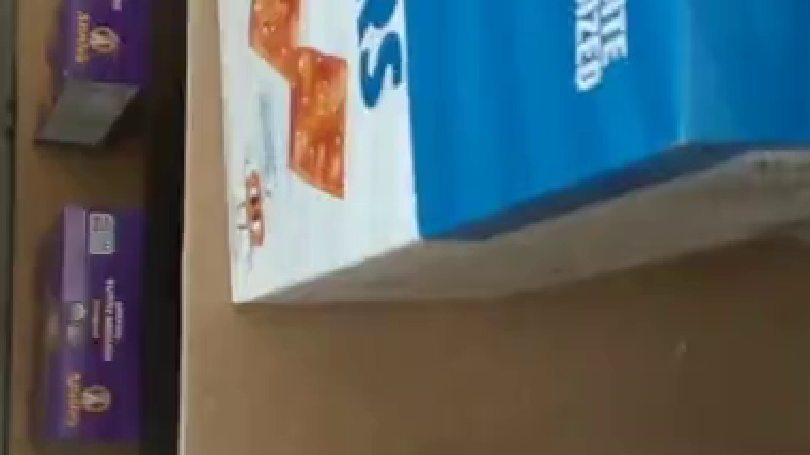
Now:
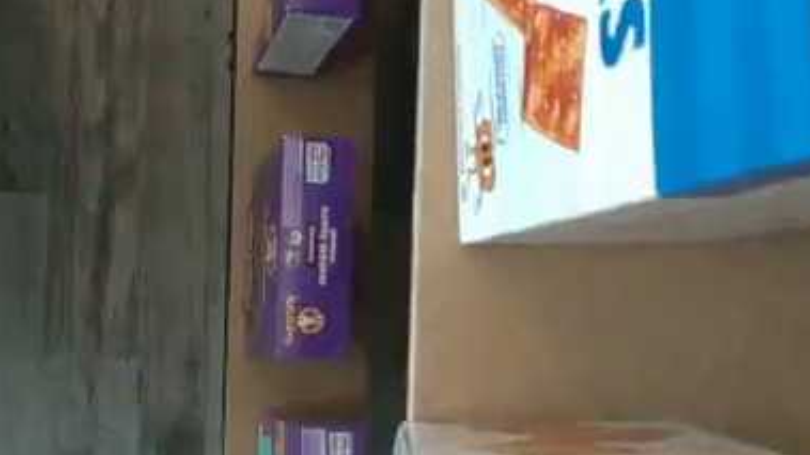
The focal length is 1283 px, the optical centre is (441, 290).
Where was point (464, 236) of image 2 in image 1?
[237, 296]
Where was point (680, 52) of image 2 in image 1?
[437, 88]
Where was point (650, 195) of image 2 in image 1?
[413, 238]
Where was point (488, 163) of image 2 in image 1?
[257, 217]
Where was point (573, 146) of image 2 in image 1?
[338, 192]
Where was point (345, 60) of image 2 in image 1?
[131, 130]
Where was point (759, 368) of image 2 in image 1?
[545, 425]
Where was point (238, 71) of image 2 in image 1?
[18, 141]
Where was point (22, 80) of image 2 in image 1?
out of view
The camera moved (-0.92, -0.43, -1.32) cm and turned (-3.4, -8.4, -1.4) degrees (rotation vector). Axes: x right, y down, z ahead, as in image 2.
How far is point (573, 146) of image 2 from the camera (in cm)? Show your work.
Match in image 1: (338, 192)
Lens distortion: small
With the camera's turn undone = (338, 192) rotated by (3.4, 8.4, 1.4) degrees = (530, 115)
Disparity in x = 530 - 573 = -43 px
Pixels from centre = 530 - 441 = 89 px
Depth = (focal length * move right - pixels from centre * move ahead) / disparity = (1283 * (-0.92) - 89 * (-1.32)) / (-43) = (-1180.36 - (-117.48)) / (-43) = -1062.88 / (-43) = 24.7 cm
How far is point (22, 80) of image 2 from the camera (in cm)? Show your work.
Match in image 1: out of view, so can't triangulate
Estimated depth: about 101.3 cm
